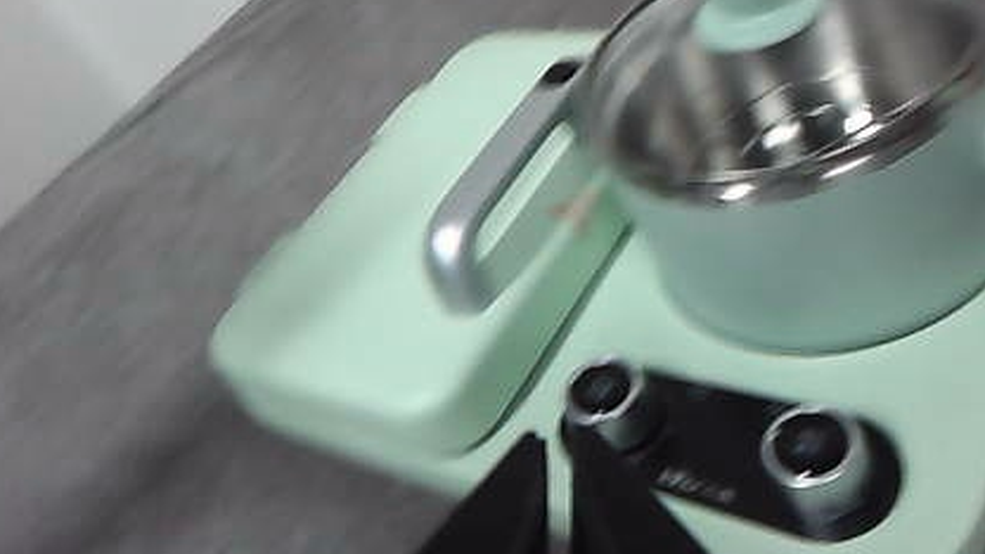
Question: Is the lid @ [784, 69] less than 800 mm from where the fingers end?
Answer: Yes.

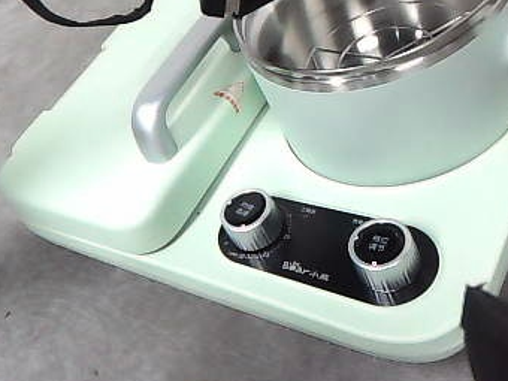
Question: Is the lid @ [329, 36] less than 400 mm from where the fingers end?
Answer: Yes.

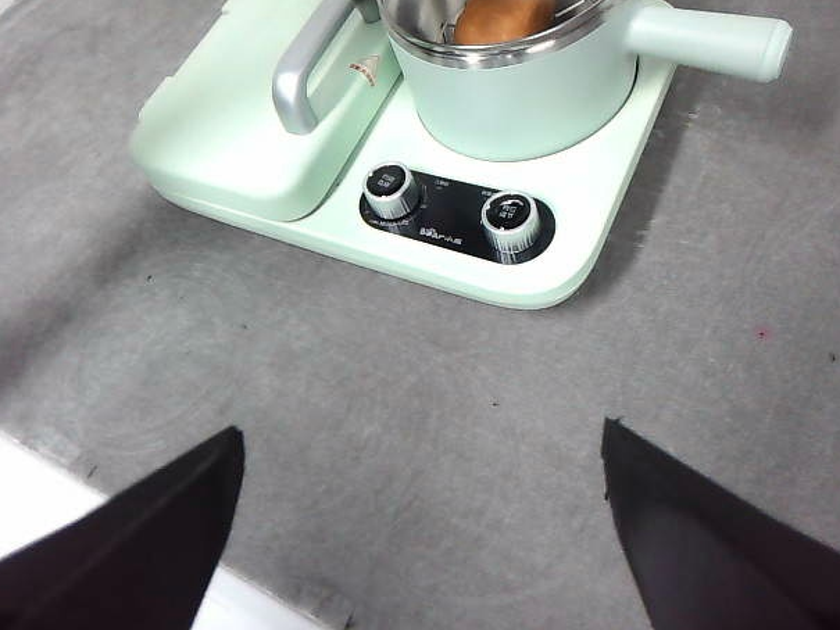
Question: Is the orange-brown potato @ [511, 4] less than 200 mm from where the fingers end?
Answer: No.

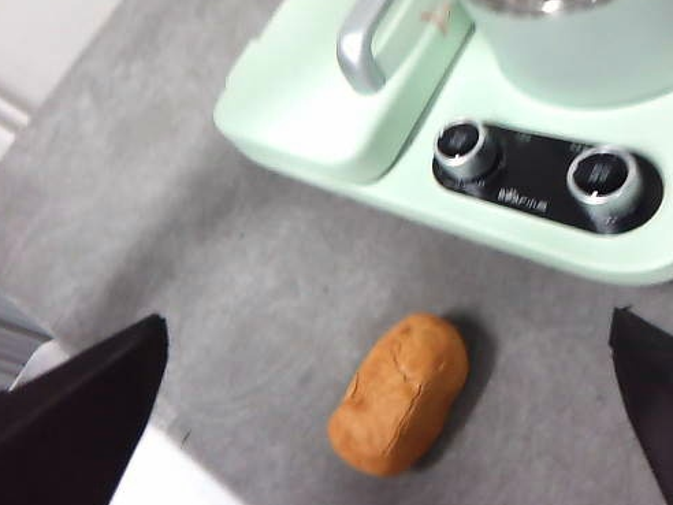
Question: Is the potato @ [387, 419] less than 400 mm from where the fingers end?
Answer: Yes.

